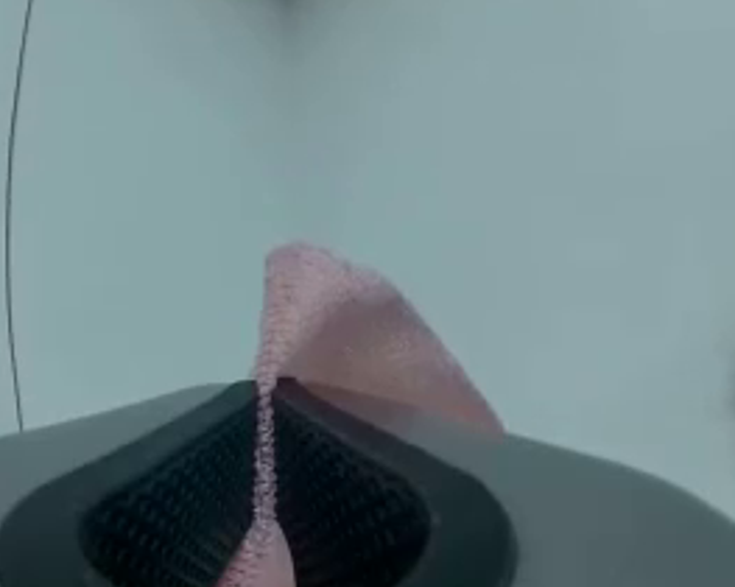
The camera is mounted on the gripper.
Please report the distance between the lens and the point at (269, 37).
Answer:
Estimated at 121.9 centimetres.
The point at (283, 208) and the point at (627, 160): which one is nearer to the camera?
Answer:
I'd say the point at (627, 160).
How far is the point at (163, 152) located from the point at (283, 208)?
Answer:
About 41.9 centimetres apart.
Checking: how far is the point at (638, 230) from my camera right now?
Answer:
74.5 centimetres from the camera.
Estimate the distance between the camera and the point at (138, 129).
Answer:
Roughly 83.4 centimetres.
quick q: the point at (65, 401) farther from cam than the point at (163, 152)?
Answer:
No.
